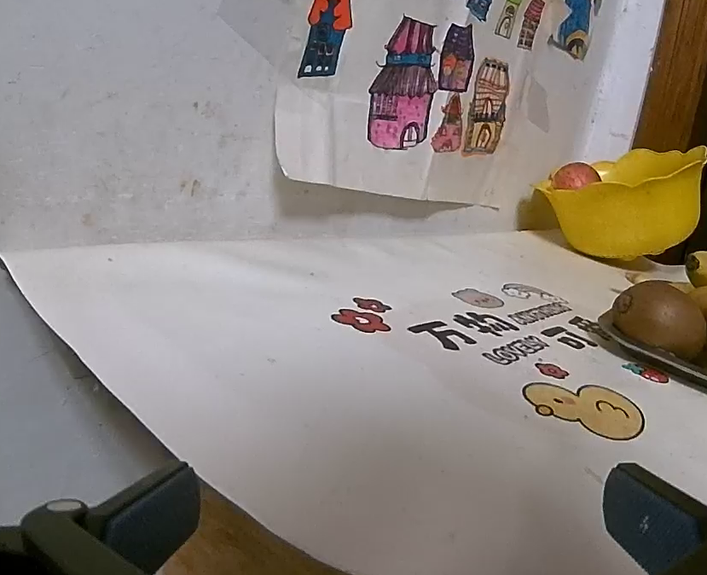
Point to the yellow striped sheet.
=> Can't see any yellow striped sheet
Depth estimate for the surface at (328, 107), please. In cm, please. A rough figure will do. Write numbers in words.
=> Forty-five centimetres
Estimate the distance from the camera to the yellow bowl. In cm, please. A rough figure will do. Write numbers in words.
=> Sixty-two centimetres
